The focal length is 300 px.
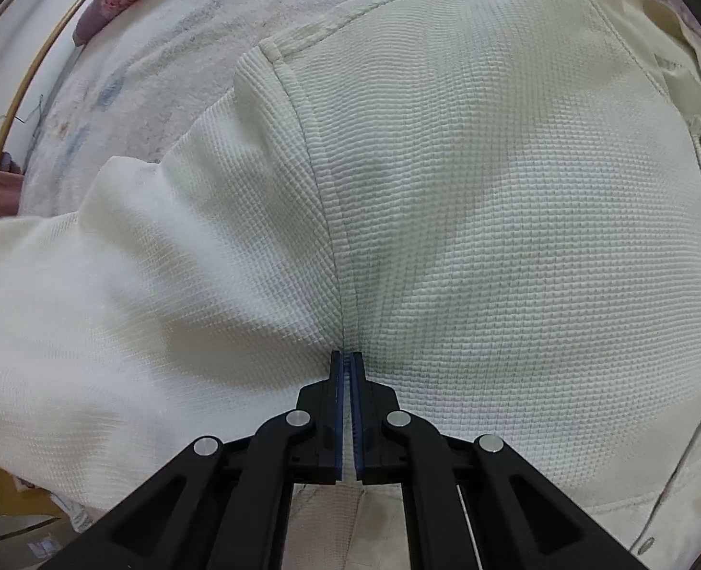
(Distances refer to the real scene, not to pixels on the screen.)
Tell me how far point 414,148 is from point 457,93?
0.106 feet

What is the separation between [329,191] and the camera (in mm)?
113

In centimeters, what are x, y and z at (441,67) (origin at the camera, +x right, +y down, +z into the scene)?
(4.0, -9.4, 9.8)

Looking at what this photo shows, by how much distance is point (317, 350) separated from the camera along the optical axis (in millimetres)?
121

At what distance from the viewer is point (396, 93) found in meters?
0.105

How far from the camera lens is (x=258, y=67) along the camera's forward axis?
11.4cm

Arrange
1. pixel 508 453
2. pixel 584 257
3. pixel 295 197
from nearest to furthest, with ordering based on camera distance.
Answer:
pixel 508 453 < pixel 584 257 < pixel 295 197

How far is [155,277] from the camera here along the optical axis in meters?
0.144

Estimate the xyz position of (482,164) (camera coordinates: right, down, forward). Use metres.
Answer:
(0.050, -0.046, 0.097)

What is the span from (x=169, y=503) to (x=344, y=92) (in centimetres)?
16.1

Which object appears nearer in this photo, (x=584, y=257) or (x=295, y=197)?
(x=584, y=257)

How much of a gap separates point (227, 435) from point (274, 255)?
10.3 centimetres

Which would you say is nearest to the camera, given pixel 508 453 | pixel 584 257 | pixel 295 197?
pixel 508 453

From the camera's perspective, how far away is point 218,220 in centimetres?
13.5

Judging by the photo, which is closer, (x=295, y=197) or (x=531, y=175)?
(x=531, y=175)

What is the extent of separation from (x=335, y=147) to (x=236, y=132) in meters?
0.058

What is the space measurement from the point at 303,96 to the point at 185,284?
0.110 m

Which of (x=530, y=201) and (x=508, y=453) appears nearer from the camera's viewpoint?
(x=508, y=453)

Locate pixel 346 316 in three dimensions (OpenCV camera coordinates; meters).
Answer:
(-0.002, 0.013, 0.117)

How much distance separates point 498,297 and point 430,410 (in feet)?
0.170

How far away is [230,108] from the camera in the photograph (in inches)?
5.04

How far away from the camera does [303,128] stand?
11.4cm

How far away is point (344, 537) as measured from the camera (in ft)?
0.384
